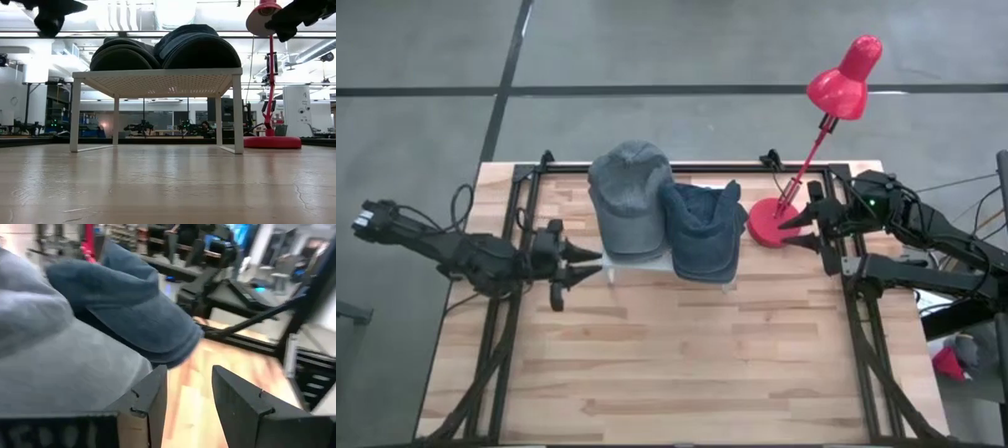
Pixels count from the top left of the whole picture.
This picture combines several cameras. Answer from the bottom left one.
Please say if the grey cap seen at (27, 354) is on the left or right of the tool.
Left
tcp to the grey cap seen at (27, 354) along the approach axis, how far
4.0 centimetres
